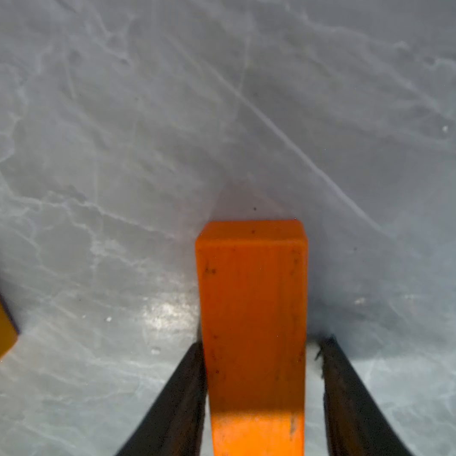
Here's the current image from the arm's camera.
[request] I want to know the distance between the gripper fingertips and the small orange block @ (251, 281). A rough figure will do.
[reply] 0.04m.
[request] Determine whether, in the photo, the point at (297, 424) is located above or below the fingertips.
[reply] Below.
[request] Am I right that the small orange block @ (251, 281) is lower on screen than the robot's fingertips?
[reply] No.
